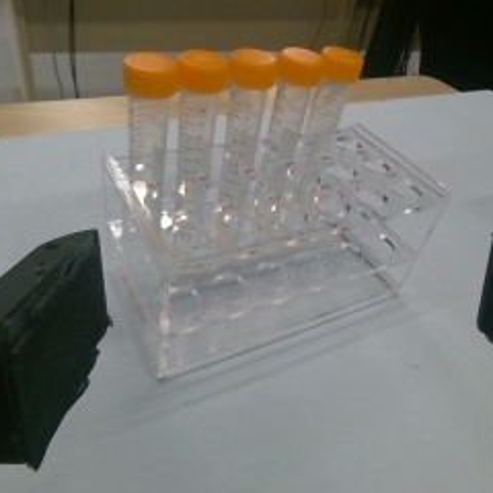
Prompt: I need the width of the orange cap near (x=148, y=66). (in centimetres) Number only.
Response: 2

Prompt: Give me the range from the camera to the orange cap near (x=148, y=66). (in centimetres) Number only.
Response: 17

